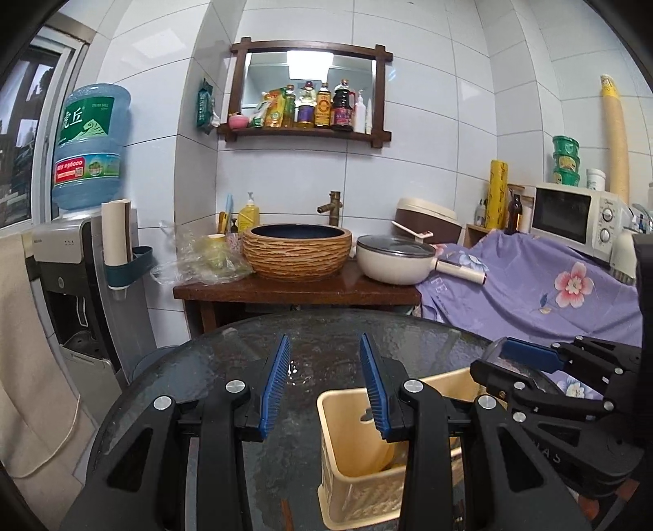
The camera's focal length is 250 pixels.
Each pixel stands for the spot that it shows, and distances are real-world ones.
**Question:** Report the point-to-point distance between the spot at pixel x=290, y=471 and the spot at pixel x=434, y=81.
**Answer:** Approximately 155.2 cm

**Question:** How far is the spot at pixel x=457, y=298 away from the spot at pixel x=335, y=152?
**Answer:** Approximately 79.3 cm

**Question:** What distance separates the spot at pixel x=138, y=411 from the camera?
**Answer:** Approximately 24.6 cm

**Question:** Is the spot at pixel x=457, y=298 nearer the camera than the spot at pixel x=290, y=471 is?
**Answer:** No

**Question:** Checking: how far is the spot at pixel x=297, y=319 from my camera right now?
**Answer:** Approximately 57.3 cm

